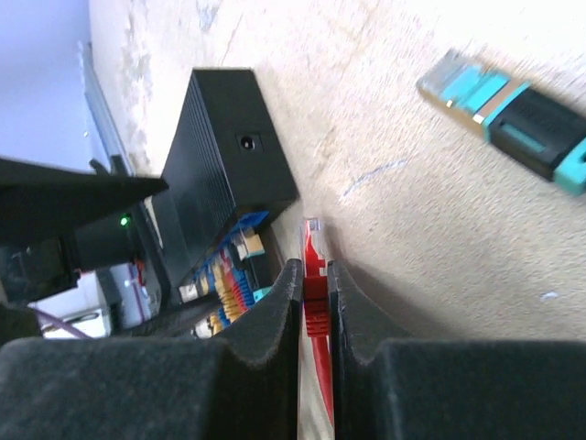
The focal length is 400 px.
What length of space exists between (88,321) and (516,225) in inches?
35.53

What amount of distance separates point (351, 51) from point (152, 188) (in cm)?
11.9

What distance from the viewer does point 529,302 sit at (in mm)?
92

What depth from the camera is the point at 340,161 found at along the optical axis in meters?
0.14

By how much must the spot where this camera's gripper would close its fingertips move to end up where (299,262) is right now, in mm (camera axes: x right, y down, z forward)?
(-6, -13, -9)

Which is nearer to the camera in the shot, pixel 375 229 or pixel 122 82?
pixel 375 229

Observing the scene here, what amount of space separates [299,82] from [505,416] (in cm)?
14.5

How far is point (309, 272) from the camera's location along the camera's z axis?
0.13 meters

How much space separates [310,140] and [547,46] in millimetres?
90

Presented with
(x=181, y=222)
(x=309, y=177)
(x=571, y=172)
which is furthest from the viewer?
(x=181, y=222)

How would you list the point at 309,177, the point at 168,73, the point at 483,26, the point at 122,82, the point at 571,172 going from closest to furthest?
the point at 571,172 → the point at 483,26 → the point at 309,177 → the point at 168,73 → the point at 122,82

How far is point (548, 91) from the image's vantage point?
0.262 feet

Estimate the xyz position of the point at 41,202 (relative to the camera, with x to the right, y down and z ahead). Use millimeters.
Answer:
(-102, -7, 168)

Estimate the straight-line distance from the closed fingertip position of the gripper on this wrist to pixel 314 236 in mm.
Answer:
22

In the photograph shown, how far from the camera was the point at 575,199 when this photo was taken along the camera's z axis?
0.259ft

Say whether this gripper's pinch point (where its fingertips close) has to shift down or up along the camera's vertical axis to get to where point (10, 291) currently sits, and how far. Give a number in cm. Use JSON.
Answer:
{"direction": "down", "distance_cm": 3.6}

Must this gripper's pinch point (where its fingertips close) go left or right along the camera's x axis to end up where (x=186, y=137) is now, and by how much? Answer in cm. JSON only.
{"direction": "left", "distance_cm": 6.0}

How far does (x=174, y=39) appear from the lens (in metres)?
0.27

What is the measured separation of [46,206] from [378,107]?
0.14 m

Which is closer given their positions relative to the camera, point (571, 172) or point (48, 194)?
point (571, 172)

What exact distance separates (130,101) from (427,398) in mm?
435

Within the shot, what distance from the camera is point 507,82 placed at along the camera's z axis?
7.9 centimetres

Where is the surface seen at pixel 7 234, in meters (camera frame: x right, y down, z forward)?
(-0.123, 0.006, 0.179)

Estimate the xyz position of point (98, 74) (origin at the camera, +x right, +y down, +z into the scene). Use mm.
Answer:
(-251, -188, 532)

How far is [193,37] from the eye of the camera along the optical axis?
23.7 cm

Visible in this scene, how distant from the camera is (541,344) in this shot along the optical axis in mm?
32

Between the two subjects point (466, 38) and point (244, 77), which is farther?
point (244, 77)
